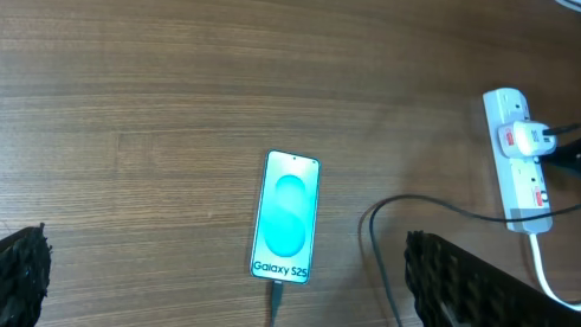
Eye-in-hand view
Q: how far the phone at (288,207) from the socket at (507,107)
Give it in cm. Return JSON.
A: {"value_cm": 37.4}
Q: closer to camera: the socket or the phone? Return JSON.
A: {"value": "phone"}
Q: Longest side of the phone — how long (cm)? Return JSON.
A: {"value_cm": 14.5}
Q: Tell me if the phone would slide into a 10 cm opening without touching the sides. Return JSON.
A: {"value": true}
